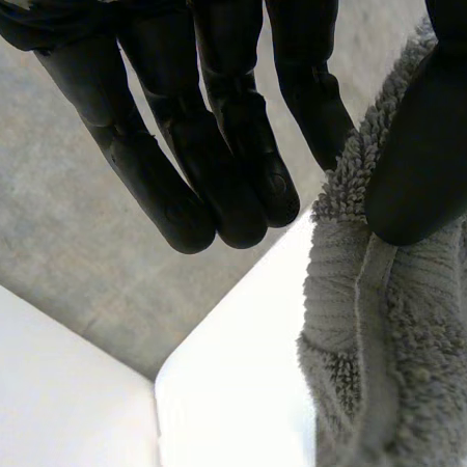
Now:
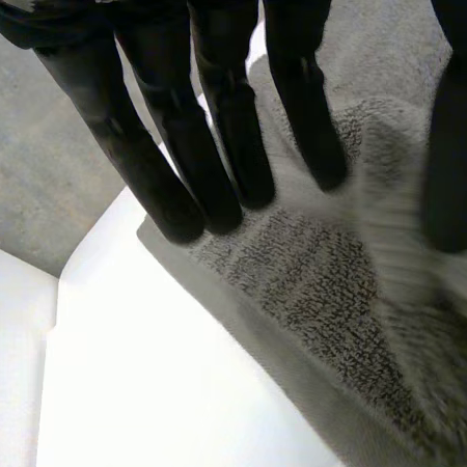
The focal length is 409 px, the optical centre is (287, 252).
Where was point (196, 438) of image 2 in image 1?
out of view
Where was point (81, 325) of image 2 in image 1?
[190, 437]
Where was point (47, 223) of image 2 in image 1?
[149, 338]
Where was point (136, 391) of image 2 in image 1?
out of view
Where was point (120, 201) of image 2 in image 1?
[208, 325]
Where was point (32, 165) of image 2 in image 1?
[147, 295]
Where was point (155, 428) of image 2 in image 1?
out of view
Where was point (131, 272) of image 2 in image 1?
[232, 401]
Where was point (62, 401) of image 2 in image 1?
out of view
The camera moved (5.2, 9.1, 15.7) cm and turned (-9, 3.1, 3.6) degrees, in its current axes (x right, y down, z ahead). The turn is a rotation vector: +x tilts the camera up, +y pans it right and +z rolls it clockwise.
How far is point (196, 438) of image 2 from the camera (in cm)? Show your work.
Match in image 1: out of view, so can't triangulate
Depth by eye ≈ 18.6 cm
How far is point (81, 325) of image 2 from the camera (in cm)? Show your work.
Match in image 1: (190, 437)
Lens distortion: small
Corrected for the turn = (190, 437) rotated by (9, -3.1, -3.6) degrees = (182, 372)
Parallax in x = 182 - 81 = 101 px
Pixels from centre = 182 - 287 = -105 px
Depth = (focal length · move right - pixels from centre · move ahead) / parallax = (409 · 5.2 - (-105) · 15.7) / 101 = (2126.8 - (-1648.5)) / 101 = 3775.3 / 101 = 37.4 cm
